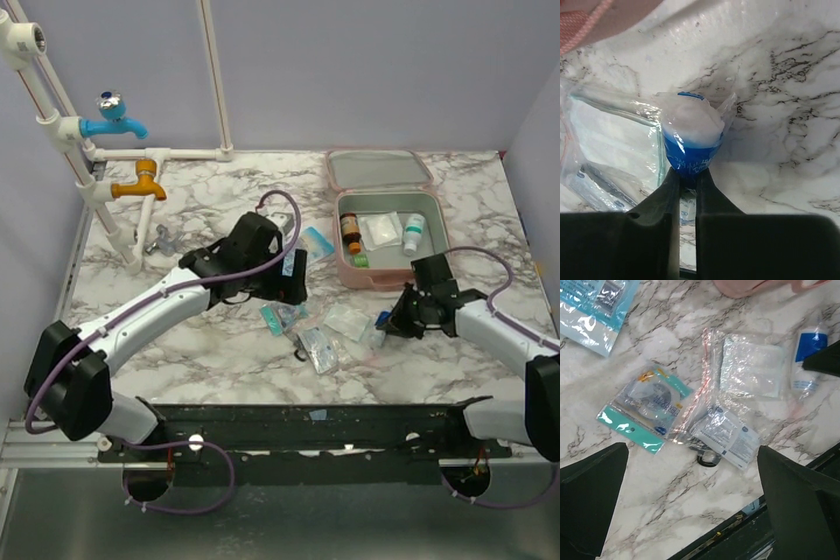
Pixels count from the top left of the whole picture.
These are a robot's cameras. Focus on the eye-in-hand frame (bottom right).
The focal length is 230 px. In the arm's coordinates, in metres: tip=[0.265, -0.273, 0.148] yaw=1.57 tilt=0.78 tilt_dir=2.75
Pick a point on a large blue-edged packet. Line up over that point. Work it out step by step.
Large blue-edged packet: at (576, 303)
Spot straight below the gripper: (657, 423)
Error right in the picture ≈ -0.072 m
Error up in the picture ≈ 0.117 m
Picture right, in the arm's axes = (cos(yaw), sin(yaw)) = (cos(1.57), sin(1.57)) = (0.001, 1.000)
Picture up, in the arm's axes = (-sin(yaw), cos(yaw)) = (-1.000, 0.001)
Move = error right * picture right + error up * picture up = -0.072 * (0.001, 1.000) + 0.117 * (-1.000, 0.001) = (-0.117, -0.072) m
Target = tip + move = (0.265, -0.273) + (-0.117, -0.072) = (0.148, -0.345) m
Distance to move = sqrt((-0.117)^2 + (-0.072)^2) = 0.137 m
Lined up already (within 0.02 m)? 0.137 >= 0.02, so no
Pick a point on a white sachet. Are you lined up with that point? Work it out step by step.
White sachet: at (727, 437)
Spot straight below the gripper: (657, 423)
Error right in the picture ≈ 0.089 m
Error up in the picture ≈ -0.024 m
Picture right, in the arm's axes = (cos(yaw), sin(yaw)) = (cos(1.57), sin(1.57)) = (0.001, 1.000)
Picture up, in the arm's axes = (-sin(yaw), cos(yaw)) = (-1.000, 0.001)
Move = error right * picture right + error up * picture up = 0.089 * (0.001, 1.000) + (-0.024) * (-1.000, 0.001) = (0.024, 0.089) m
Target = tip + move = (0.265, -0.273) + (0.024, 0.089) = (0.289, -0.184) m
Distance to move = sqrt(0.024^2 + 0.089^2) = 0.092 m
Lined up (within 0.02 m)? 0.092 >= 0.02, so no
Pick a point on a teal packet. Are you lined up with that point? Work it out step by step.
Teal packet: at (649, 405)
Spot straight below the gripper: (657, 423)
Error right in the picture ≈ -0.009 m
Error up in the picture ≈ 0.021 m
Picture right, in the arm's axes = (cos(yaw), sin(yaw)) = (cos(1.57), sin(1.57)) = (0.001, 1.000)
Picture up, in the arm's axes = (-sin(yaw), cos(yaw)) = (-1.000, 0.001)
Move = error right * picture right + error up * picture up = -0.009 * (0.001, 1.000) + 0.021 * (-1.000, 0.001) = (-0.021, -0.009) m
Target = tip + move = (0.265, -0.273) + (-0.021, -0.009) = (0.244, -0.282) m
Distance to move = sqrt((-0.021)^2 + (-0.009)^2) = 0.023 m
Lined up (within 0.02 m)? 0.023 >= 0.02, so no
